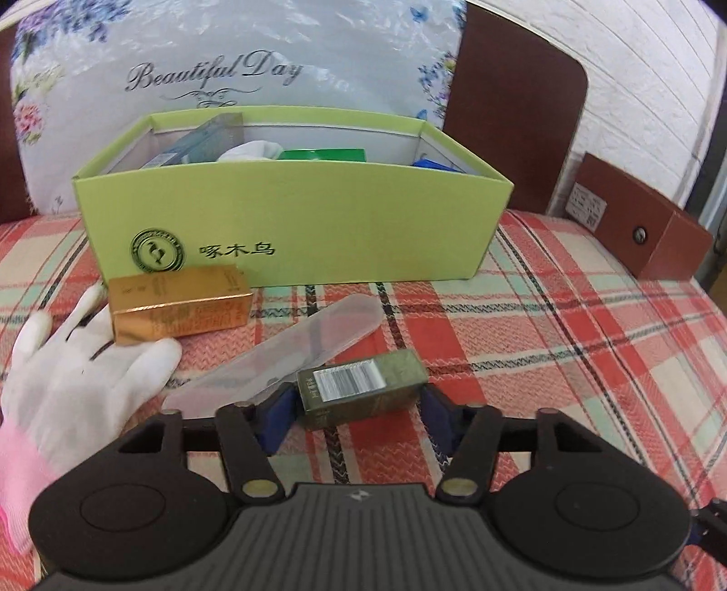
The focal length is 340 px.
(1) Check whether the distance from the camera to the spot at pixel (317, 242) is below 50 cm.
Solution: yes
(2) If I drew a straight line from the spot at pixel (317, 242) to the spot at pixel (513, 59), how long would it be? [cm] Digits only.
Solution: 32.1
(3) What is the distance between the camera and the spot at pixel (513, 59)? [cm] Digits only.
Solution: 27.5
